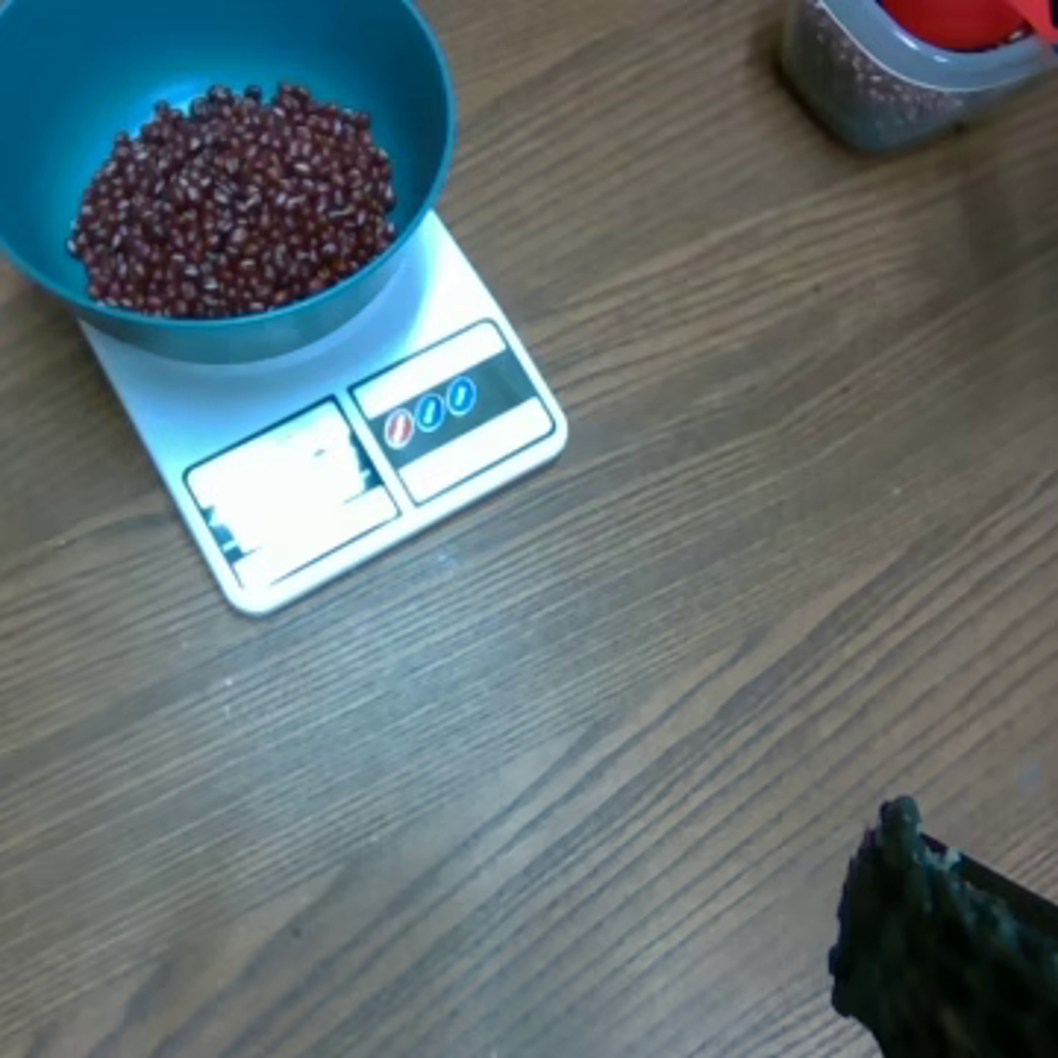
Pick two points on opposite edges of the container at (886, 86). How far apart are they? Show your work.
Real size ≈ 9.5 cm
Edges: (782, 56), (997, 104)
Size in the image = √((997 - 782)² + (104 - 56)²) = 220 px
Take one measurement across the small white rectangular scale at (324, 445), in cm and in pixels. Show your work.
Real size ≈ 15.1 cm
Edges: (164, 478), (494, 303)
Size in the image = √((494 - 164)² + (478 - 303)²) = 374 px
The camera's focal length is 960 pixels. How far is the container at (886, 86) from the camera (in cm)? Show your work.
Distance from the camera = focal length · real size / size in the image = 960 · 9.5 / 220 = 41.5 cm
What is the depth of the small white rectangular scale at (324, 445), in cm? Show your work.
Distance from the camera = focal length · real size / size in the image = 960 · 15.1 / 374 = 38.8 cm
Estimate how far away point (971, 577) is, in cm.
39.0
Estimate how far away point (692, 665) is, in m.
0.37
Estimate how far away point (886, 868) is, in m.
0.09
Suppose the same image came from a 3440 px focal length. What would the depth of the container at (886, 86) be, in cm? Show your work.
Distance from the camera = focal length · real size / size in the image = 3440 · 9.5 / 220 = 148.5 cm
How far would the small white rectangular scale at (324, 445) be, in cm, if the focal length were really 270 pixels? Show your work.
Distance from the camera = focal length · real size / size in the image = 270 · 15.1 / 374 = 10.9 cm
